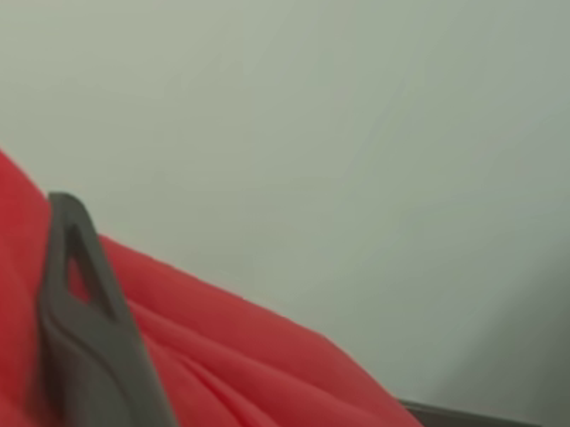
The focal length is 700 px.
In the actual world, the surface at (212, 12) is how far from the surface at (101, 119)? approximately 5.2 in
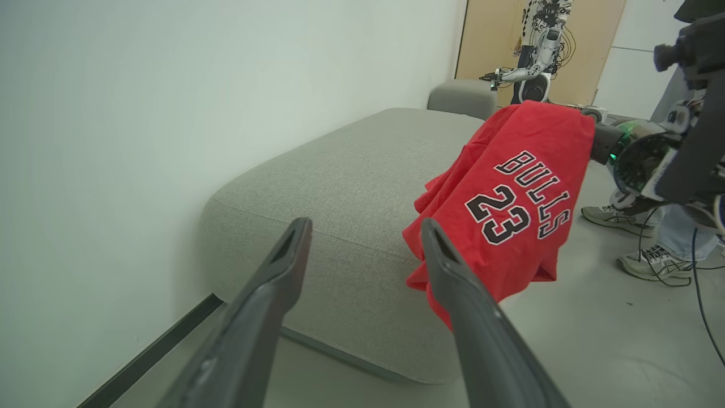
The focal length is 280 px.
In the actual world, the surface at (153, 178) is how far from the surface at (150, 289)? approximately 8.5 in
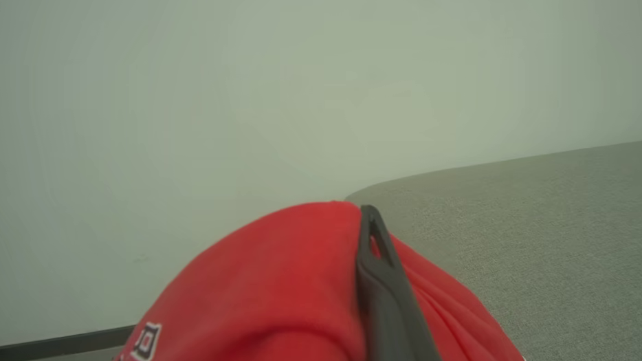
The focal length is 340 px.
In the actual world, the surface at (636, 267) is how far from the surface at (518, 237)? approximately 4.2 in
